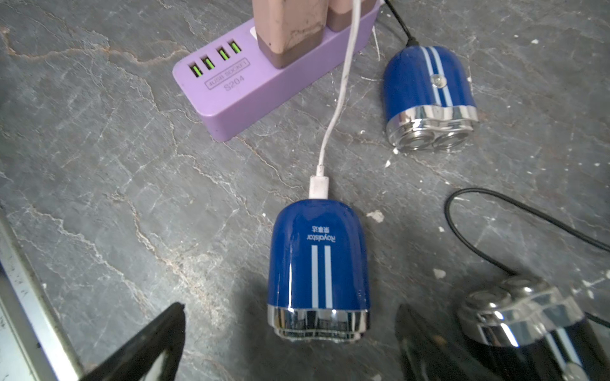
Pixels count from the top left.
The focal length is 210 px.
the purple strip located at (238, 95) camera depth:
13.7 cm
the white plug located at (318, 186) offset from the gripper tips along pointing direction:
6.1 cm
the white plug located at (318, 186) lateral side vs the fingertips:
right
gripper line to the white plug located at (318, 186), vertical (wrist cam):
2.9 cm up
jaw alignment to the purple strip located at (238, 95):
3.7 cm to the left; 7.8 cm up
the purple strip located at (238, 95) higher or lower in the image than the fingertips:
higher
